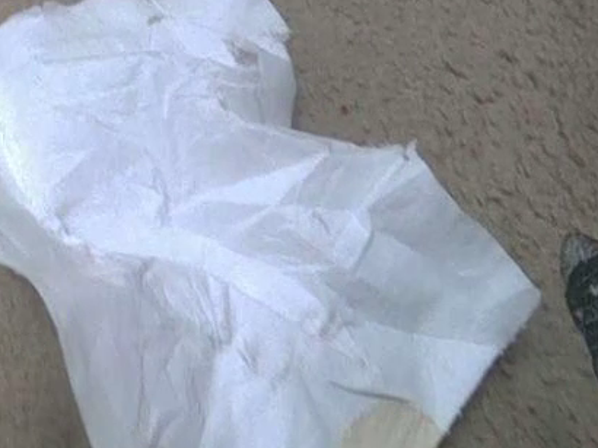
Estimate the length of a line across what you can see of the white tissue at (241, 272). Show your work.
Physical span ≈ 10.2 cm
Edges: (63, 357), (436, 181)
Span in pixels = √((436 - 63)² + (357 - 181)²) = 412 px
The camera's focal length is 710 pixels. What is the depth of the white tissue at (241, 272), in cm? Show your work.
Distance = focal length · physical span / span in pixels = 710 · 10.2 / 412 = 17.6 cm
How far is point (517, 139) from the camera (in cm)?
21.3
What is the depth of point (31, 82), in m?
0.204
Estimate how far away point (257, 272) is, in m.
0.182
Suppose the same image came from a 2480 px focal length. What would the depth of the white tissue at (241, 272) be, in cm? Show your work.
Distance = focal length · physical span / span in pixels = 2480 · 10.2 / 412 = 61.4 cm
